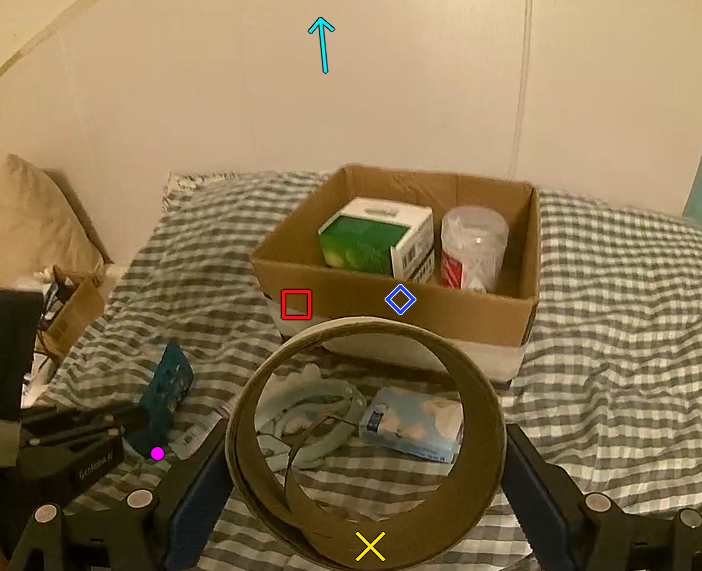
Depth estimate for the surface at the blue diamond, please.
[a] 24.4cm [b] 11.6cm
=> a
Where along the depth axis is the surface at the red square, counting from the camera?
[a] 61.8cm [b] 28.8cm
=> b
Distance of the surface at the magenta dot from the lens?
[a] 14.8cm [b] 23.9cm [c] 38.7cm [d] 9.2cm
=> b
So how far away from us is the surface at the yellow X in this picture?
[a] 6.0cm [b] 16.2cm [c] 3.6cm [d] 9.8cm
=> d
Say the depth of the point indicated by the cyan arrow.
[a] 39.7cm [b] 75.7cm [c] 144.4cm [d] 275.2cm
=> a
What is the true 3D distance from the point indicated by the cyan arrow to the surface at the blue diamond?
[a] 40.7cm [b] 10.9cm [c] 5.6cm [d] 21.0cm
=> a
